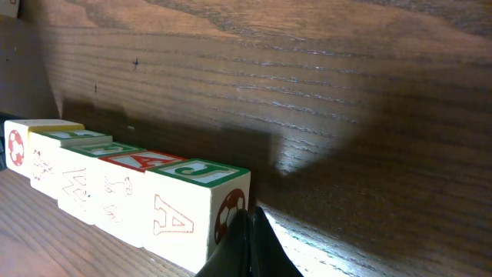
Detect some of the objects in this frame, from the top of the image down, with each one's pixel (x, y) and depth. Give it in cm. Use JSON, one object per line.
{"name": "wooden alphabet block", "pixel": [17, 132], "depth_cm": 13.7}
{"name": "wooden alphabet block", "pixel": [45, 146], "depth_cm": 12.2}
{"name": "wooden alphabet block", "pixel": [75, 163], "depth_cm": 10.8}
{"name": "wooden alphabet block", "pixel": [118, 194], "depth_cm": 9.6}
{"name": "wooden alphabet block", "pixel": [192, 204], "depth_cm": 8.0}

